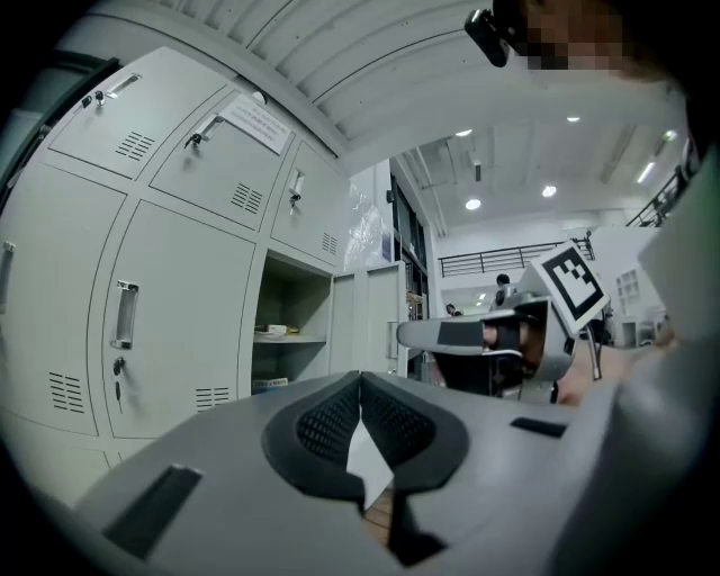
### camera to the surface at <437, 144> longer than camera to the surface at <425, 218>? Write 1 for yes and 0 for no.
0

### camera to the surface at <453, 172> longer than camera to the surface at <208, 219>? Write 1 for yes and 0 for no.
1

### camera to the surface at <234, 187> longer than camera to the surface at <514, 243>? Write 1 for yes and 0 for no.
0

